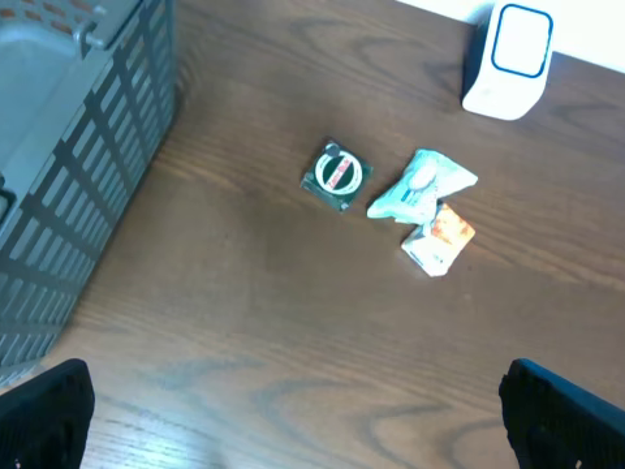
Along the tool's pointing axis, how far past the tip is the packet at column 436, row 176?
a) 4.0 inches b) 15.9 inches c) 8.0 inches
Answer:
b) 15.9 inches
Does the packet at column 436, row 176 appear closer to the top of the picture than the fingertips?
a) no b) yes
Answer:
b) yes
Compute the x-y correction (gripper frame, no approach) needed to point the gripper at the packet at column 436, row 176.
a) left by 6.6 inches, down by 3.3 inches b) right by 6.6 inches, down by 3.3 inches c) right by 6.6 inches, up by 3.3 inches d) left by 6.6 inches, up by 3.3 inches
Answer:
b) right by 6.6 inches, down by 3.3 inches
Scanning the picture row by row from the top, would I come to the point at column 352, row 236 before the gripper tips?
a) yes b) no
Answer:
a) yes
